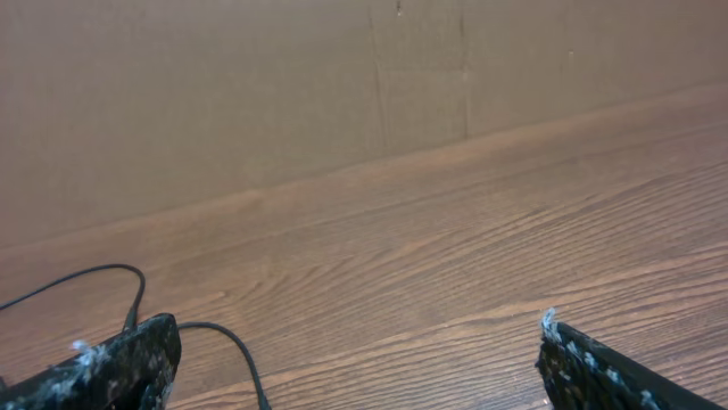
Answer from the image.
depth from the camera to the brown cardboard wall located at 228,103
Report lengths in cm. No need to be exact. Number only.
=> 55
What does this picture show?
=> It shows the two dark fingers of a gripper over a nearly empty wood-grain surface, with thin black cable at the left and a brown panel behind.
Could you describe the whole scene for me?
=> A mostly bare wooden surface with visible grain stretches out in front of a plain brown, cardboard-like panel. Two dark gripper fingers with scuffed, whitish patches poke in from the bottom corners. Thin black cable runs along the left side, near the left finger.
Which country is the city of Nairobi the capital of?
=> Kenya
